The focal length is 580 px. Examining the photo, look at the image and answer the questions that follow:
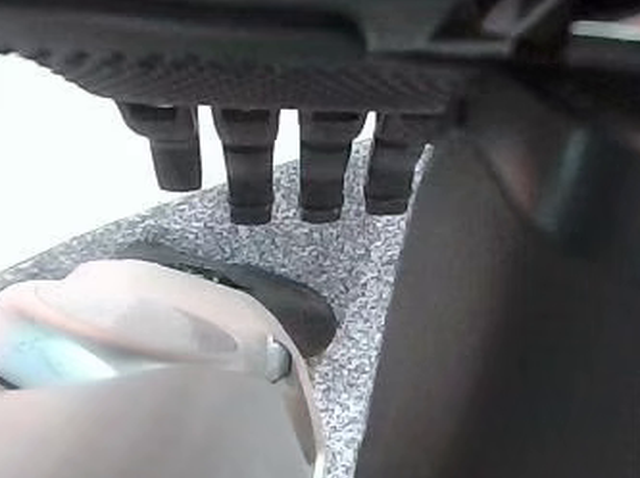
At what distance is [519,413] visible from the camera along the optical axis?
0.090m

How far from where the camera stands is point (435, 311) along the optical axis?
0.101 m

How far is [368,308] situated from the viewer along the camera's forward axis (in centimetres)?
53.9

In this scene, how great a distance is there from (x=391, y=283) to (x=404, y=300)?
0.435 m

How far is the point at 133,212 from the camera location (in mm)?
508

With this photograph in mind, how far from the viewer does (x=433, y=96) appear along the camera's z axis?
7.5 cm

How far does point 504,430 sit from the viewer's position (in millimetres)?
92

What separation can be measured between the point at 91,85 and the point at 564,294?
0.220ft

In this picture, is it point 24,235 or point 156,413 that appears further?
point 24,235

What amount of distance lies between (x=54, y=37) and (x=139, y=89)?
0.56 inches

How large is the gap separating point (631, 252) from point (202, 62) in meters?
0.050

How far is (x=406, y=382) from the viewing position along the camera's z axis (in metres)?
0.110

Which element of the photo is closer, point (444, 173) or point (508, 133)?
point (508, 133)

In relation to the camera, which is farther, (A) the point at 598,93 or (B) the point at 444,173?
(B) the point at 444,173

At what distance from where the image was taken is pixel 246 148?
0.176m

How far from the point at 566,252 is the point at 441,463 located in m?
0.048

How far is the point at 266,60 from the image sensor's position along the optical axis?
0.063 metres

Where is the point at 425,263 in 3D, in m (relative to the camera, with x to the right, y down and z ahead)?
(0.019, 0.004, 0.104)

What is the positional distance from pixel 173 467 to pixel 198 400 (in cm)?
3.2

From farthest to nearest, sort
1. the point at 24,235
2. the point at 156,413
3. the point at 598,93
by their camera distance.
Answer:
1. the point at 24,235
2. the point at 156,413
3. the point at 598,93

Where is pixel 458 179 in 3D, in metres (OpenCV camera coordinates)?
(0.020, -0.008, 0.085)

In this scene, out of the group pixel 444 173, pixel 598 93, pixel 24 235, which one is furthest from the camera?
pixel 24 235

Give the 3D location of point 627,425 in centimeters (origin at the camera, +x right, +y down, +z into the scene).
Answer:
(4.3, 2.6, 8.4)
